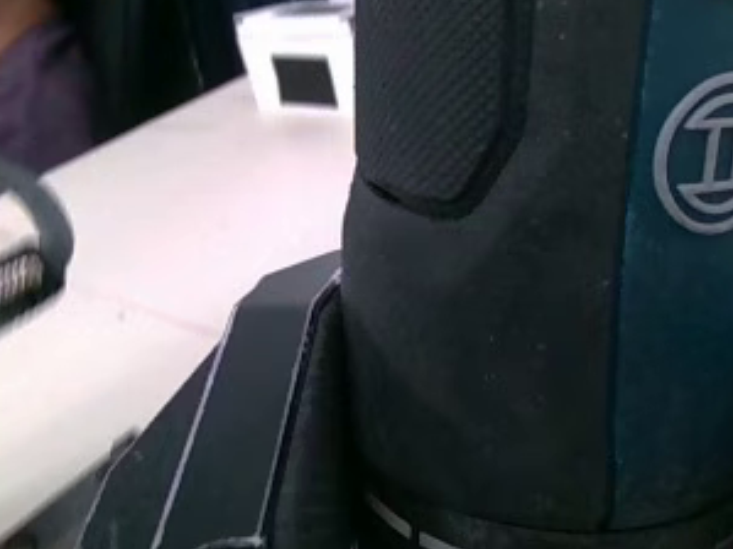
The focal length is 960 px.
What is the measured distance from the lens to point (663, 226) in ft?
0.21

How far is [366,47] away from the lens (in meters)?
0.07

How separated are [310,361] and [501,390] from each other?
0.048 ft

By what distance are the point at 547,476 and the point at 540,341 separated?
11mm

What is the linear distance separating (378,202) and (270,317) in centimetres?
1.4

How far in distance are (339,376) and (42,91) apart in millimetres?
913

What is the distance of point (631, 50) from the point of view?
0.194 feet

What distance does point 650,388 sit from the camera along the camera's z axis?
0.221ft

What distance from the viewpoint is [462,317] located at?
0.07 m

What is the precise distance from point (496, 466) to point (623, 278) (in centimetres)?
1.8

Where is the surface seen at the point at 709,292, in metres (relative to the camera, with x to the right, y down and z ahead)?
(0.024, 0.001, 0.066)

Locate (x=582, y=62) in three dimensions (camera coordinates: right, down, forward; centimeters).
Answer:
(1.4, -1.3, 6.0)

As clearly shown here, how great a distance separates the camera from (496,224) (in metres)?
0.07

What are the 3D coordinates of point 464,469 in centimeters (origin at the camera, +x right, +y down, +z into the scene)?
(0.8, 1.5, 7.3)

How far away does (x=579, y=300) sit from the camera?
65 mm

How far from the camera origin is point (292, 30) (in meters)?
0.69

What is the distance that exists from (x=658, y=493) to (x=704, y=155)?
0.03m

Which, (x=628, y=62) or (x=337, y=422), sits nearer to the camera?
(x=628, y=62)

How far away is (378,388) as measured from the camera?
77 mm
